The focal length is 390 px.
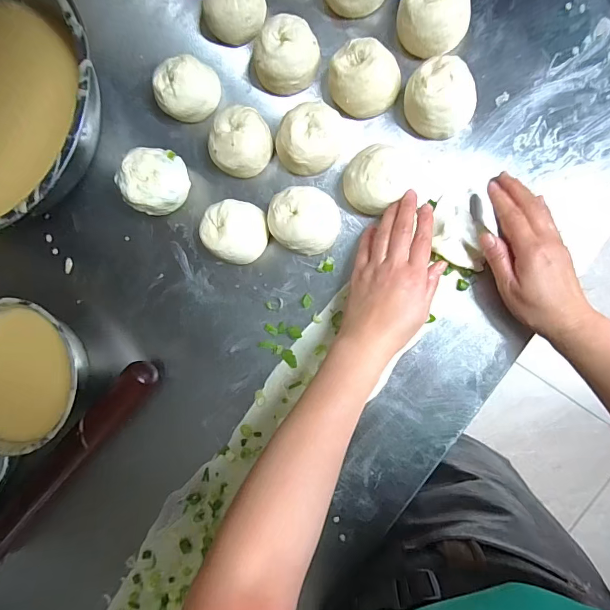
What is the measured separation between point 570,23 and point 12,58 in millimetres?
664

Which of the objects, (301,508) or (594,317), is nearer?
(301,508)

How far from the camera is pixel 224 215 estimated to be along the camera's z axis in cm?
41.8

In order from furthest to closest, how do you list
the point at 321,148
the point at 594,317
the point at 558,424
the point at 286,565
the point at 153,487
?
the point at 558,424
the point at 153,487
the point at 321,148
the point at 594,317
the point at 286,565

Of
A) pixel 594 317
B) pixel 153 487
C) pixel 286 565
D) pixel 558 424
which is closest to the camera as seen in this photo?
pixel 286 565

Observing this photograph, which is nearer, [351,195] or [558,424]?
[351,195]

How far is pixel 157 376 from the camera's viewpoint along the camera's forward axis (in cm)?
45.9

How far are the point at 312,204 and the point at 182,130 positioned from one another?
0.653ft

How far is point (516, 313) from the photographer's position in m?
0.381

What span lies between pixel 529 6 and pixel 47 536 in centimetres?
85.0

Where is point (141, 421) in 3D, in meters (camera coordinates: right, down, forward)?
(-0.202, 0.145, 0.487)

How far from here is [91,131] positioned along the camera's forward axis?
1.449 ft

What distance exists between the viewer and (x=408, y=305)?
369mm

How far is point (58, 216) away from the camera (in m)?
0.504

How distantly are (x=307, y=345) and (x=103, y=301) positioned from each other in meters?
0.268

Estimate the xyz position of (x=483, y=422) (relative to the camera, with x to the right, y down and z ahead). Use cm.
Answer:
(57.1, 37.8, 125.9)

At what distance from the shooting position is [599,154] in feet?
1.353

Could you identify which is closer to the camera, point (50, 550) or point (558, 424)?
point (50, 550)

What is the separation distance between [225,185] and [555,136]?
36.9 cm

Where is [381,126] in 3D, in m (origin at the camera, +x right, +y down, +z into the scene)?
(0.085, -0.198, 0.436)

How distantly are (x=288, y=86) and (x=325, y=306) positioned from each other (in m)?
0.253

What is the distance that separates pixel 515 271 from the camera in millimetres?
373

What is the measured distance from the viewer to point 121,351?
50.7cm
